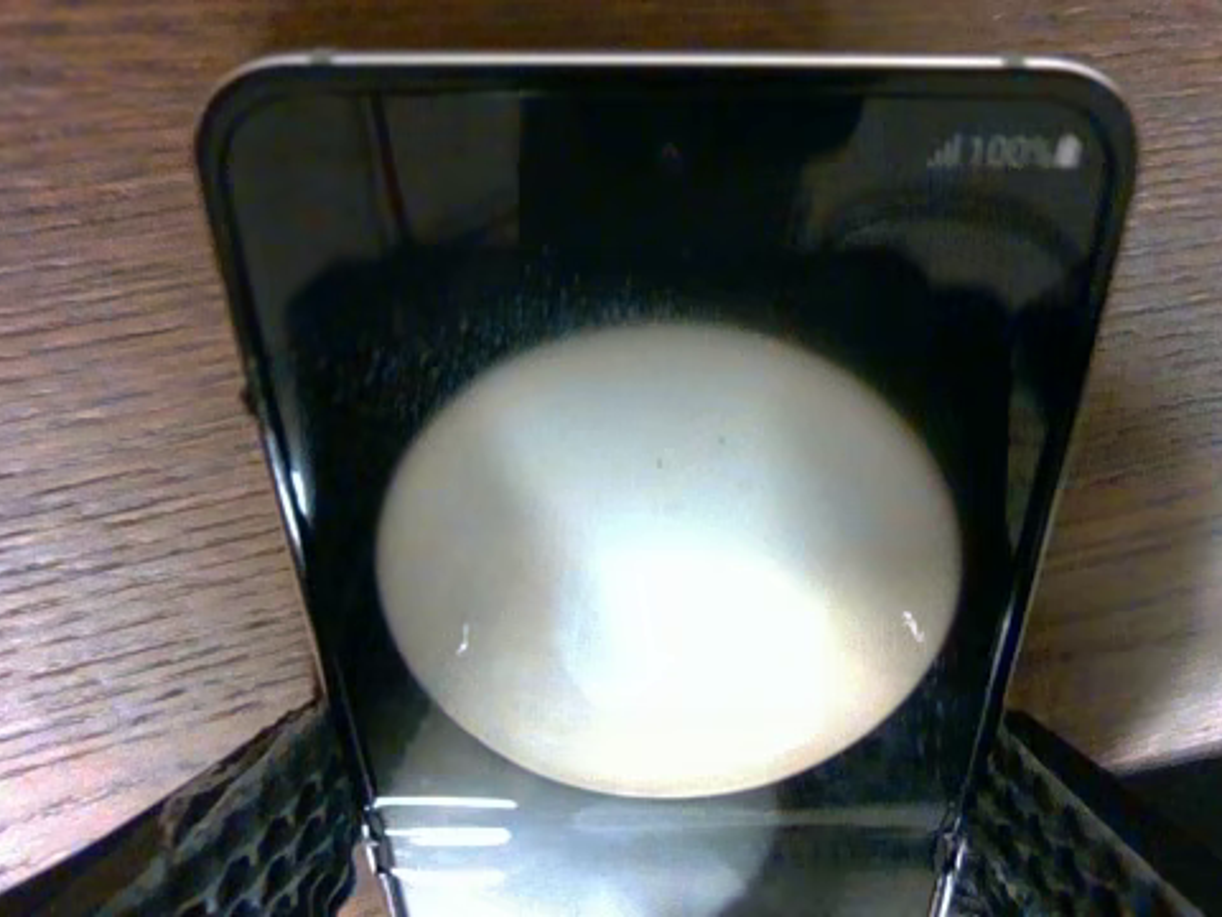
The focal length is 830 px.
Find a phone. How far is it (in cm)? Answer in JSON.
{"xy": [594, 266], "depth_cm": 6.7}
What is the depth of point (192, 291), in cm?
7.2
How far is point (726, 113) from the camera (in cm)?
6.4
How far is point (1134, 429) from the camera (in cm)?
11.3
